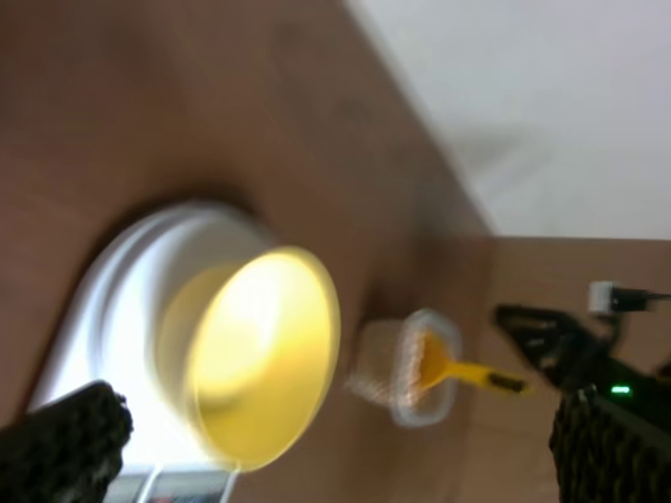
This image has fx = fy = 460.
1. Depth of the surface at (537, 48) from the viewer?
Looks like 482 mm.
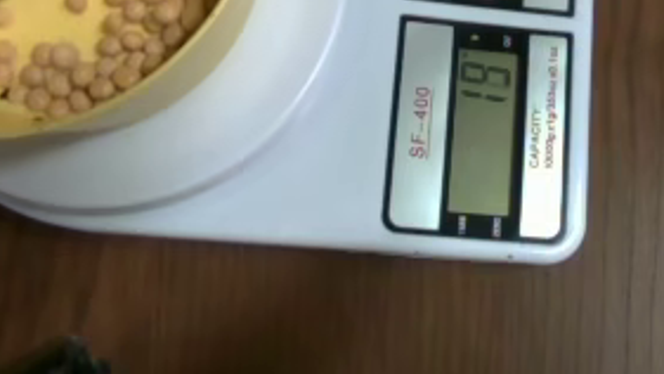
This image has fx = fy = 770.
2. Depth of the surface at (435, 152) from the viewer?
Looks like 235 mm.
